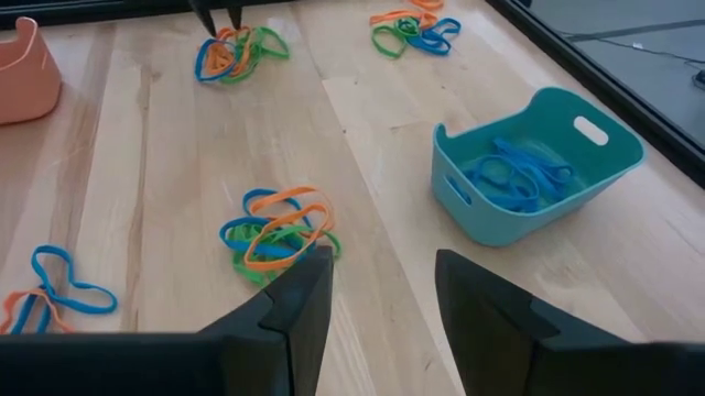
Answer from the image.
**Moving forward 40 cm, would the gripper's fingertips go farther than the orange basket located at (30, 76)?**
yes

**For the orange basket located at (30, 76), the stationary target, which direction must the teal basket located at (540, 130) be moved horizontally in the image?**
left

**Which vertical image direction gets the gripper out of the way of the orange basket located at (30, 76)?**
down

